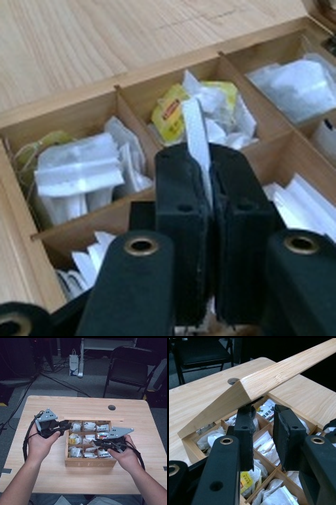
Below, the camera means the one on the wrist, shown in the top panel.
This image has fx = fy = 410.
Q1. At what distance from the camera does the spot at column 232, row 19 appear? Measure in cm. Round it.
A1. about 40 cm

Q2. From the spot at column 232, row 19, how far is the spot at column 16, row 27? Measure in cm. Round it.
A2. about 21 cm

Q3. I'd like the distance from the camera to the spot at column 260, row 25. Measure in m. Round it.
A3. about 0.40 m

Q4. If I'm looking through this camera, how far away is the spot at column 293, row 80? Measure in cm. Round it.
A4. about 25 cm

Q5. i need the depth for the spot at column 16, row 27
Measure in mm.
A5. about 381 mm

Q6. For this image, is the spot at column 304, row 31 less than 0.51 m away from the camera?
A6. yes

